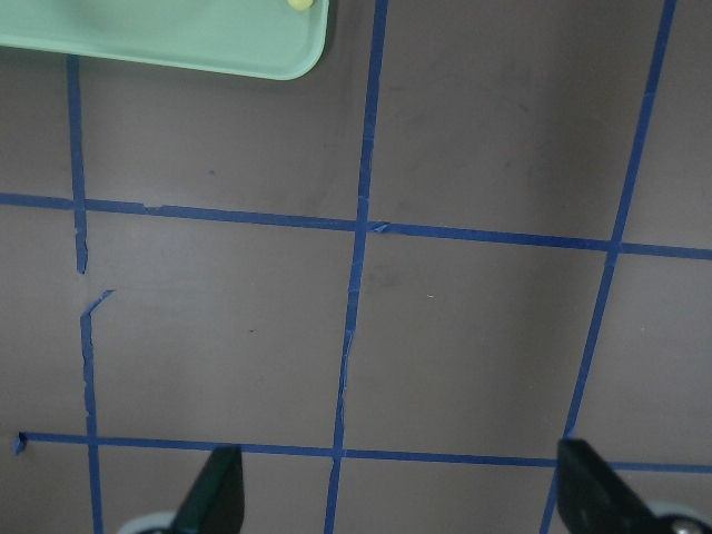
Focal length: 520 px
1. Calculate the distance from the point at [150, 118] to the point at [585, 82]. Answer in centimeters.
36.0cm.
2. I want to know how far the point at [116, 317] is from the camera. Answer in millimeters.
469mm.
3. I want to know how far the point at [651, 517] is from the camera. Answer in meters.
0.110m.
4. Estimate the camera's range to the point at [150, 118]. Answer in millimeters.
421mm.
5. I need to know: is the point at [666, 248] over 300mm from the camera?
Yes.
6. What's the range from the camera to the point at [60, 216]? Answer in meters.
0.440m.
